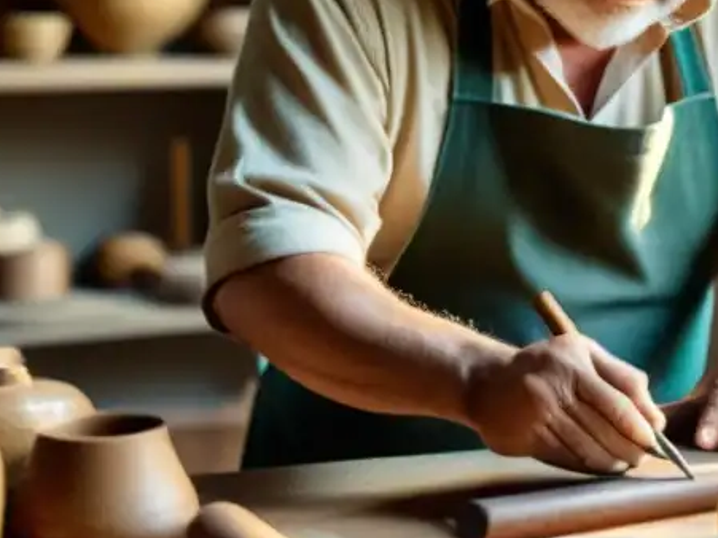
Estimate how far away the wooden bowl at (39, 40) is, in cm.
379.1
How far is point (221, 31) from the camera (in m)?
3.967
